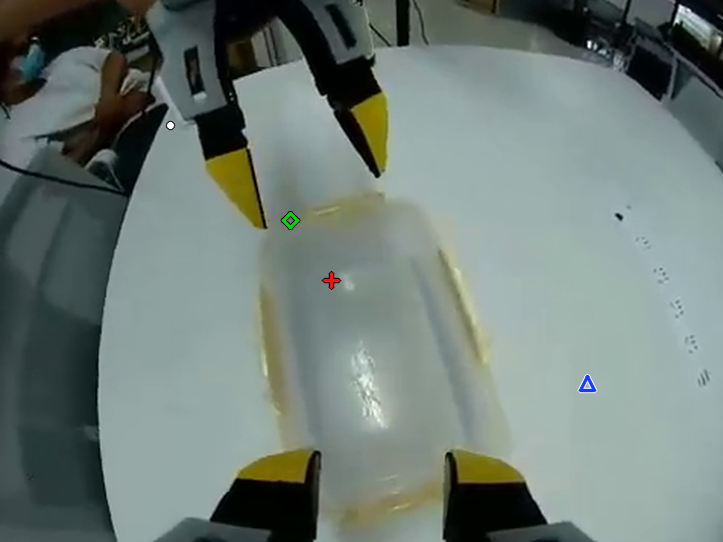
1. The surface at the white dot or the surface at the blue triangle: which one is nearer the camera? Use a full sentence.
Between the surface at the blue triangle and the surface at the white dot, the nearer to the camera turns out to be the surface at the blue triangle.
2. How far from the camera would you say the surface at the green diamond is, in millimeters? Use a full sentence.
Along the camera's viewing axis, the surface at the green diamond is 298 millimeters out.
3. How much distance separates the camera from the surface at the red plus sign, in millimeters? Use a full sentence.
The surface at the red plus sign has a depth from the camera of 261 millimeters.
